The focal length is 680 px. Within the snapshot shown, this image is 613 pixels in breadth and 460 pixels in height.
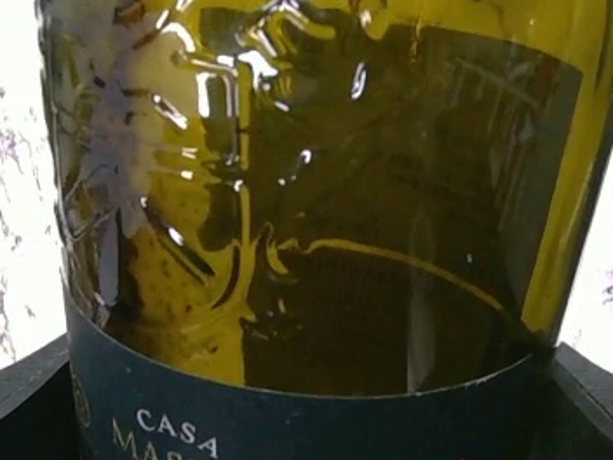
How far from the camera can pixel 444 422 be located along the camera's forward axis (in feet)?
0.277

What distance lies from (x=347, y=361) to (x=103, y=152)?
0.119ft

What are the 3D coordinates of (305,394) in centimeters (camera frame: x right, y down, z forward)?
(0.0, 1.9, 7.9)

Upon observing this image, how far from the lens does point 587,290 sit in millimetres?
235

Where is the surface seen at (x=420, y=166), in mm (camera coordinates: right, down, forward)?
(12, -7, 71)

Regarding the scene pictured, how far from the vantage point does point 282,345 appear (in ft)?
0.258

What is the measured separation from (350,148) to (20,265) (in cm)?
29.8

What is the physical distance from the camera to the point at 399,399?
82 mm

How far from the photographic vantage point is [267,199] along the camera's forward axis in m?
0.072

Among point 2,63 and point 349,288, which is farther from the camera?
point 2,63

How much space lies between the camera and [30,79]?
0.321 meters

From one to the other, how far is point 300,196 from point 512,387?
43mm

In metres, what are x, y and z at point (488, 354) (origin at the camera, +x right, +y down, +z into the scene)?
(0.023, 0.016, 0.086)

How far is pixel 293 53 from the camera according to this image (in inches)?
2.76

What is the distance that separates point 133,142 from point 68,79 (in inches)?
0.42

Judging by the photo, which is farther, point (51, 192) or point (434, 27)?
point (51, 192)

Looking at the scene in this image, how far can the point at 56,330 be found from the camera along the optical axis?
0.326 metres

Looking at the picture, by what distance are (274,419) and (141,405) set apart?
1.7 centimetres

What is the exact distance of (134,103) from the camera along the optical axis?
74mm

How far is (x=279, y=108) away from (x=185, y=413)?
0.125 ft

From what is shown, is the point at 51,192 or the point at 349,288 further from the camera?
the point at 51,192
